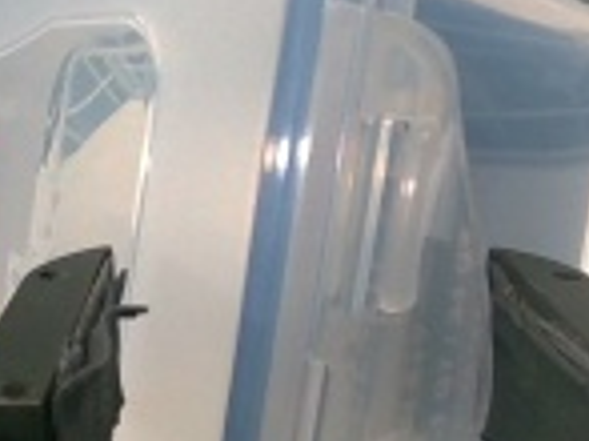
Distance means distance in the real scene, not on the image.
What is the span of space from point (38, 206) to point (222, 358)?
0.279ft

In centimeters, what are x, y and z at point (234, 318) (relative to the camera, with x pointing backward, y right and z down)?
(-9.2, -0.6, 1.0)

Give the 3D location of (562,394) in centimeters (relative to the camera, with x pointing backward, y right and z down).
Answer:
(-8.4, 2.5, 1.7)

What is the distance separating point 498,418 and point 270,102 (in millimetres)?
43

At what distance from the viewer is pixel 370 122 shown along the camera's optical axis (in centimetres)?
9.1

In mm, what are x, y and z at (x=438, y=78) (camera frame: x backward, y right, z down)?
(-95, 15, -15)

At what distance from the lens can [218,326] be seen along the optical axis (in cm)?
9.3

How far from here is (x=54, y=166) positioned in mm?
160

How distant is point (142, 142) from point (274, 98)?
36 mm

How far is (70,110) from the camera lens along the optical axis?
6.12 inches

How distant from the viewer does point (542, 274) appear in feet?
0.325

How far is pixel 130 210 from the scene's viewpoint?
12.2cm

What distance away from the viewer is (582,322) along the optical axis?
0.285ft

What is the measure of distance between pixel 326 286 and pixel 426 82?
2.4 cm

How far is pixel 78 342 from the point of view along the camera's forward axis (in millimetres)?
81

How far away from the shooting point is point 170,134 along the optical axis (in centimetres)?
11.2

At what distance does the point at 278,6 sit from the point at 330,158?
1.8 cm
